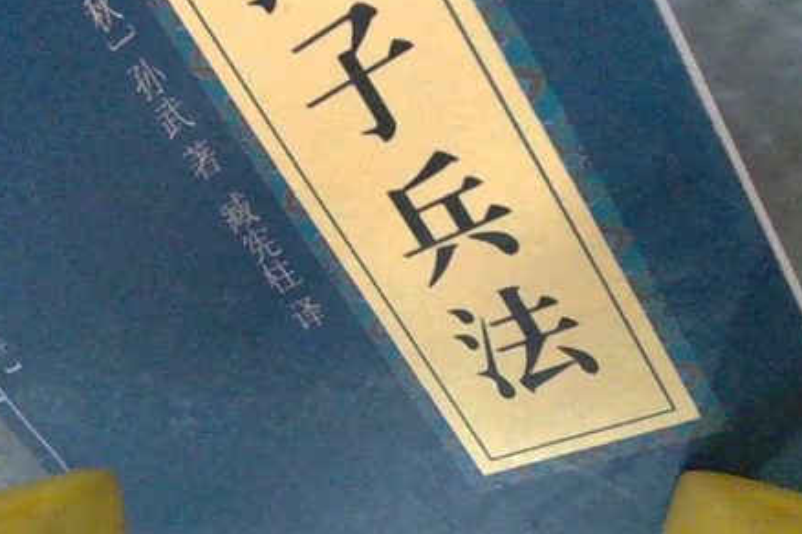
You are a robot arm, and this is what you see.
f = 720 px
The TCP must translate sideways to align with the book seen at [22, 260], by 2.3 inches left.
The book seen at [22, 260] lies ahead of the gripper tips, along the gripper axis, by 1.1 inches.
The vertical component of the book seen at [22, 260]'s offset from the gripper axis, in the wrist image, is 0.8 inches up.
